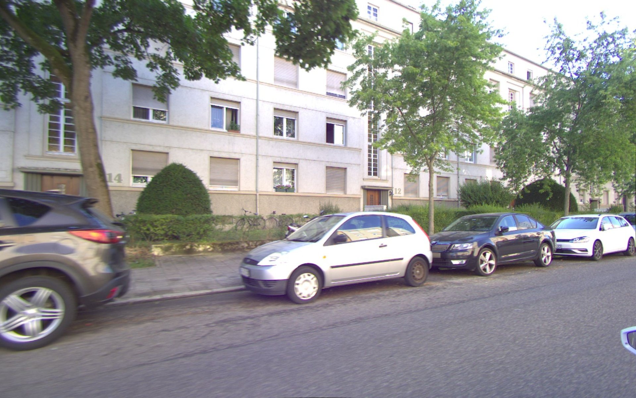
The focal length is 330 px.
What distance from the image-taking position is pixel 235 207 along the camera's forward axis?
1765 cm

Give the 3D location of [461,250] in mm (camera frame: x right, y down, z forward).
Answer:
(3314, 1116, 7660)

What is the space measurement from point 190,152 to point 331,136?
11498 millimetres

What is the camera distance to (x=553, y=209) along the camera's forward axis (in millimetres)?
21989

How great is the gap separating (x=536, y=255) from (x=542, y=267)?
503mm

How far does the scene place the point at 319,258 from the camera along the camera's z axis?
5302 mm

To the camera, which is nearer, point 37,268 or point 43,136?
point 37,268

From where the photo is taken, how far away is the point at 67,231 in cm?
372

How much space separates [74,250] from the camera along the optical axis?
11.9 ft

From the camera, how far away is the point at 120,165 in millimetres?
14984

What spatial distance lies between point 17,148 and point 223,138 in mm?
8360

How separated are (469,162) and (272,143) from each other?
18.4m

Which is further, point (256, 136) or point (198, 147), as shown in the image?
point (256, 136)

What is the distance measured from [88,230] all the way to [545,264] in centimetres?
1024

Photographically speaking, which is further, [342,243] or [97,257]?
[342,243]

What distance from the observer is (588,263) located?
9.63 meters

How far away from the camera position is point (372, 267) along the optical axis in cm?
588

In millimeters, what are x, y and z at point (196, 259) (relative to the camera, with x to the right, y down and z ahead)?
(-3691, 1648, 9683)

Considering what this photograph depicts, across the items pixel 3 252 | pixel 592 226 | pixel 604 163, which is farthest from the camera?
pixel 604 163

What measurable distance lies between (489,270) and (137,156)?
602 inches

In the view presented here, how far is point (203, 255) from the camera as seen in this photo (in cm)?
994

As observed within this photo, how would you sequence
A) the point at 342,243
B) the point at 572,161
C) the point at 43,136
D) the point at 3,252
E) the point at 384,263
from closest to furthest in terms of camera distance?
the point at 3,252 → the point at 342,243 → the point at 384,263 → the point at 43,136 → the point at 572,161

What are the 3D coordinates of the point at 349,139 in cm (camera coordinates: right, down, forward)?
(191, -398, 2169)
